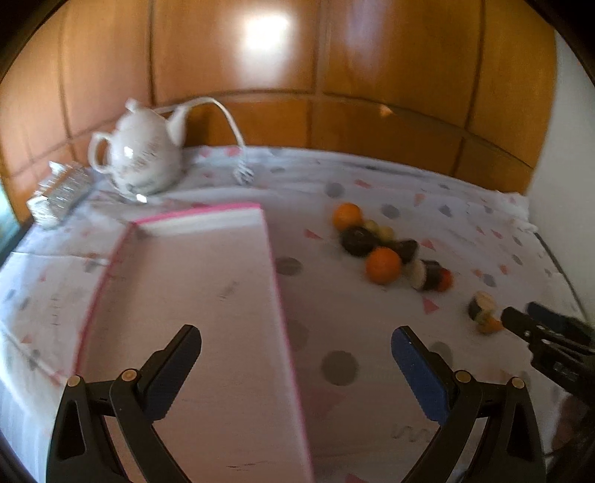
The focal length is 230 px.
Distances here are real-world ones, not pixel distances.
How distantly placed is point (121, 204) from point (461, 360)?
1.871 ft

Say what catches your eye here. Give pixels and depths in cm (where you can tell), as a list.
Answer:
- white teapot (138, 152): 29.1 cm
- glassy tray (61, 191)
- roll (482, 305): 19.4 cm
- plug (242, 175): 37.5 cm
- shallow pink box (193, 282): 21.7 cm

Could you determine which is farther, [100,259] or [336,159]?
[336,159]

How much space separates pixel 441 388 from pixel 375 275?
17.9cm

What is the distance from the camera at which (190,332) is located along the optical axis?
9.3 centimetres

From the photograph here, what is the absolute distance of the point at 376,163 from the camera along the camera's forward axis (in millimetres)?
463

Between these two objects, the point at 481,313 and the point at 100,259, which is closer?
the point at 481,313

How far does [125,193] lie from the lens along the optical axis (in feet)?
1.10

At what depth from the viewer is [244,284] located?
0.22 metres

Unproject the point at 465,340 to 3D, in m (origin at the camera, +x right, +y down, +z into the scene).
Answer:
(0.182, 0.089, 0.183)

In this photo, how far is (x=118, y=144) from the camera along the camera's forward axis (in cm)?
27.5

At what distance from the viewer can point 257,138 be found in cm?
45.1

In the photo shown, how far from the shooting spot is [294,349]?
177 millimetres

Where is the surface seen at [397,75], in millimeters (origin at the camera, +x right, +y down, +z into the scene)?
(214, -384, 329)

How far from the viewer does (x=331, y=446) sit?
0.393ft

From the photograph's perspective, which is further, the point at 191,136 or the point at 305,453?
the point at 191,136

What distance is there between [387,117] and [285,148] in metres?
0.24

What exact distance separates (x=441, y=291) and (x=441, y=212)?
212 millimetres
